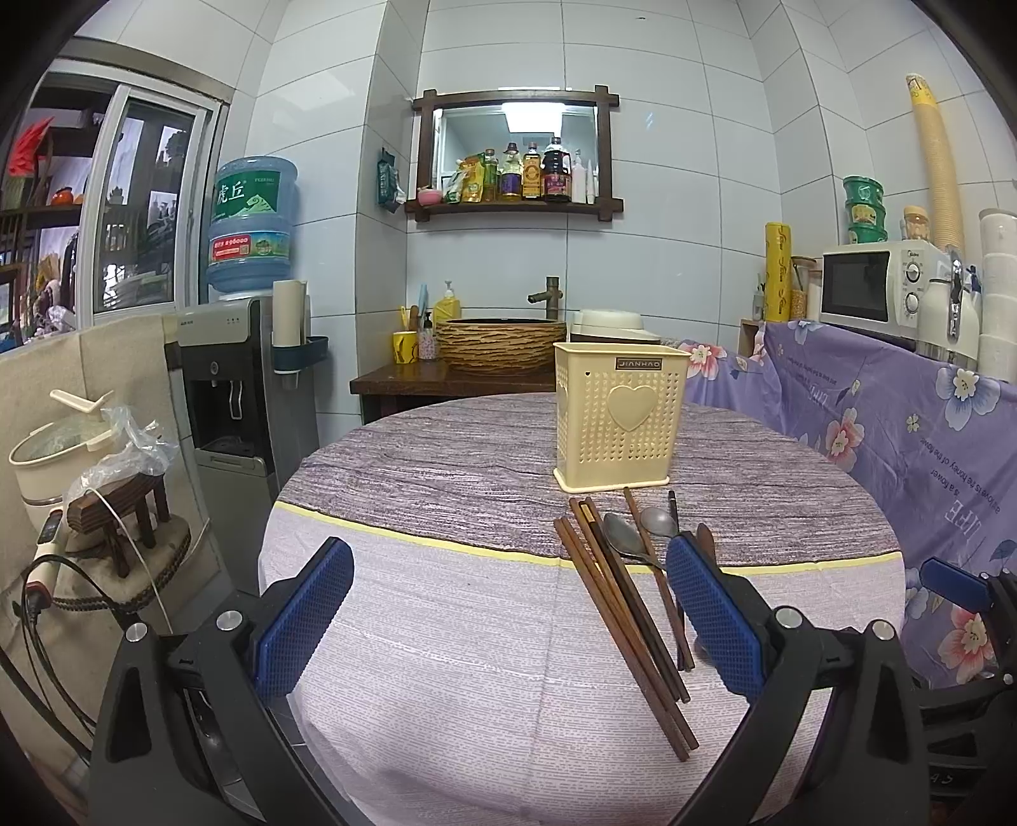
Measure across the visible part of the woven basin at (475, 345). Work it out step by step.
Real span ≈ 14.3 cm
Opposite edges: (500, 373), (501, 319)
Apparent span = √((501 − 500)² + (373 − 319)²) = 54 px
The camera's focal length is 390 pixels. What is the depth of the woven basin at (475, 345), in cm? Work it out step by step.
Depth = focal length × real span ÷ apparent span = 390 × 14.3 ÷ 54 = 103.3 cm
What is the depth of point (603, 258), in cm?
127.4
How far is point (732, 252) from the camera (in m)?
1.200
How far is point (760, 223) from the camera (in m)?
1.141
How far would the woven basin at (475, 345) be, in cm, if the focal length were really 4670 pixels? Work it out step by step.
Depth = focal length × real span ÷ apparent span = 4670 × 14.3 ÷ 54 = 1236.7 cm
